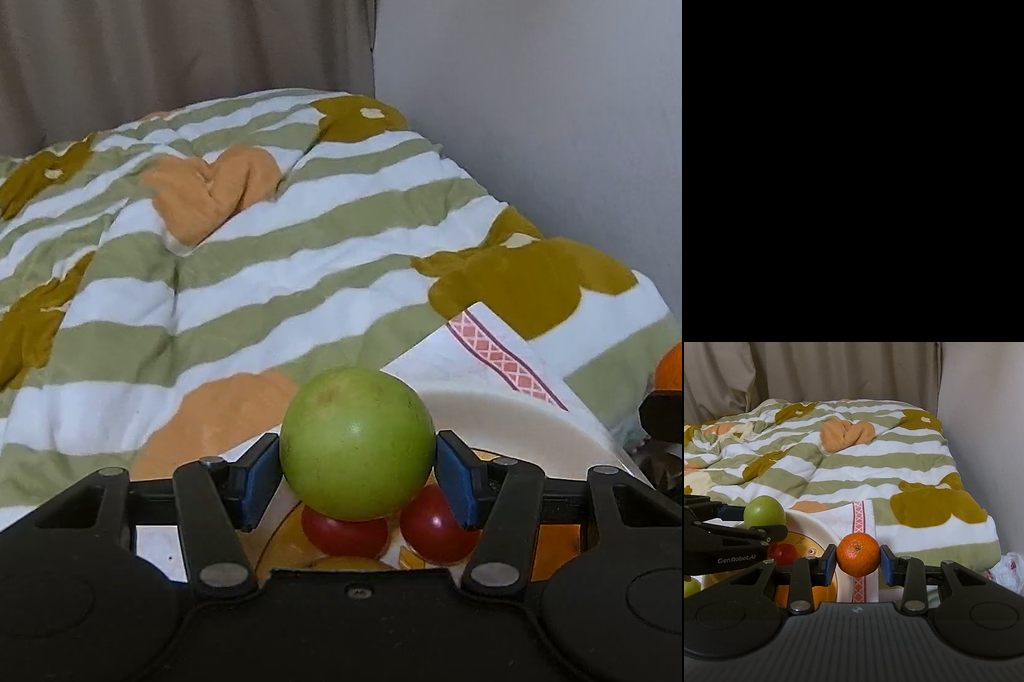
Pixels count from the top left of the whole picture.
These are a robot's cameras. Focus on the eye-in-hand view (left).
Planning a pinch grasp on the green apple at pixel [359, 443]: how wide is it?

Approximately 4.9 centimeters.

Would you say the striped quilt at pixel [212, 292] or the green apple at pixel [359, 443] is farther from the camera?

That would be the striped quilt.

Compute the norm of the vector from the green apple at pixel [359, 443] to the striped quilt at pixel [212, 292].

roughly 47.0 centimeters

